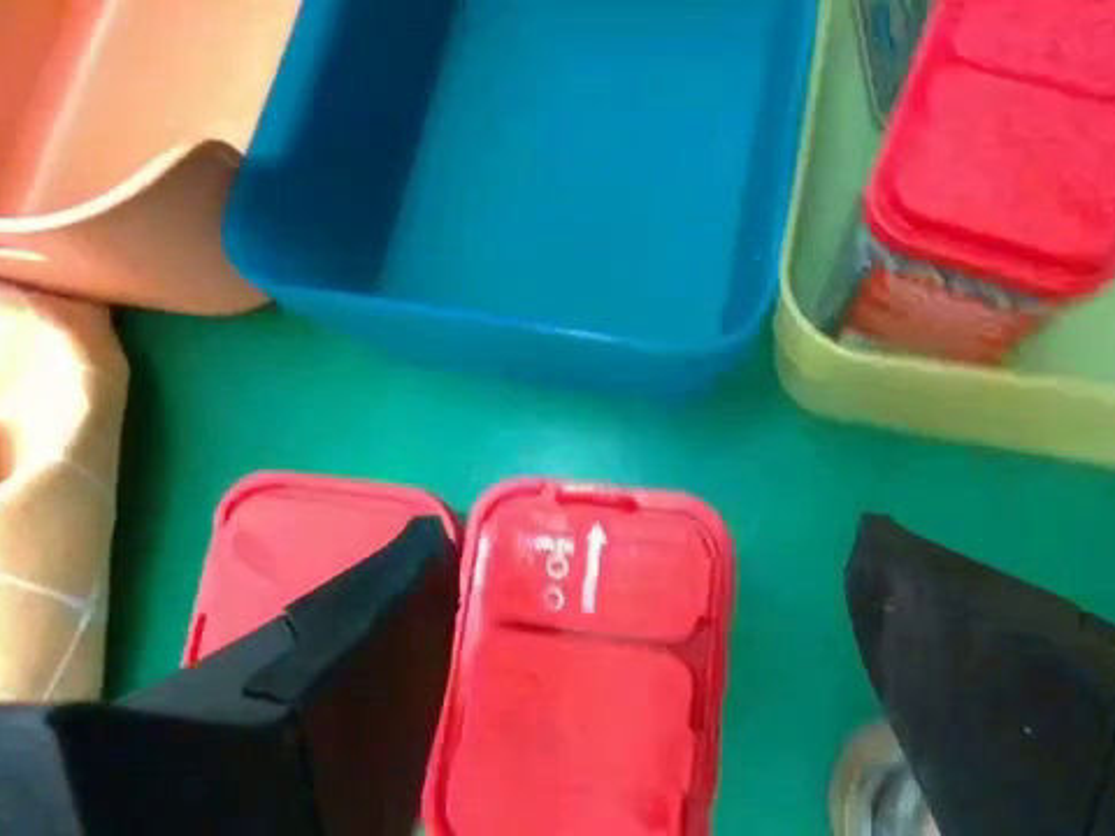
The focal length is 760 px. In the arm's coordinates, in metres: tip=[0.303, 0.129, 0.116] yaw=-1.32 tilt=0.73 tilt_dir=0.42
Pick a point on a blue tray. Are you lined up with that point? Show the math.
Blue tray: at (509, 205)
Going straight down, the gripper lands at: (660, 584)
Error right in the picture ≈ -0.047 m
Error up in the picture ≈ 0.135 m
Picture right, in the arm's axes = (cos(yaw), sin(yaw)) = (cos(-1.32), sin(-1.32)) = (0.248, -0.969)
Picture up, in the arm's axes = (-sin(yaw), cos(yaw)) = (0.969, 0.248)
Move = error right · picture right + error up · picture up = -0.047 · (0.248, -0.969) + 0.135 · (0.969, 0.248) = (0.119, 0.079) m
New position = tip + move = (0.303, 0.129) + (0.119, 0.079) = (0.422, 0.208) m
Length of the move = √(0.119² + 0.079²) = 0.143 m
Lined up (within 0.02 m)? 0.143 ≥ 0.02, so no
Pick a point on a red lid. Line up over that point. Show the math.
Red lid: at (1004, 198)
Going straight down, the gripper lands at: (660, 584)
Error right in the picture ≈ 0.068 m
Error up in the picture ≈ 0.069 m
Picture right, in the arm's axes = (cos(yaw), sin(yaw)) = (cos(-1.32), sin(-1.32)) = (0.248, -0.969)
Picture up, in the arm's axes = (-sin(yaw), cos(yaw)) = (0.969, 0.248)
Move = error right · picture right + error up · picture up = 0.068 · (0.248, -0.969) + 0.069 · (0.969, 0.248) = (0.084, -0.049) m
New position = tip + move = (0.303, 0.129) + (0.084, -0.049) = (0.387, 0.080) m
Length of the move = √(0.084² + (-0.049)²) = 0.097 m
Lined up to begin with (within 0.02 m)? 0.097 ≥ 0.02, so no
